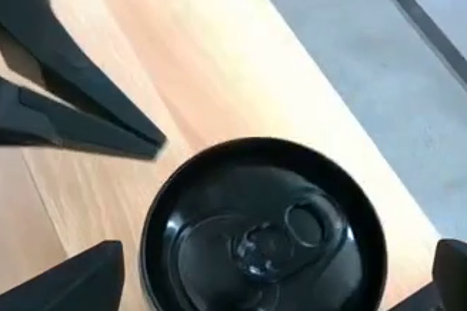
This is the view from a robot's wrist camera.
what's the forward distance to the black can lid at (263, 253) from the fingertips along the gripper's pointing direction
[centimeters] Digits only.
2.6
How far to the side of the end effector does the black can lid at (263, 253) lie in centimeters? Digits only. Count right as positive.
-0.5
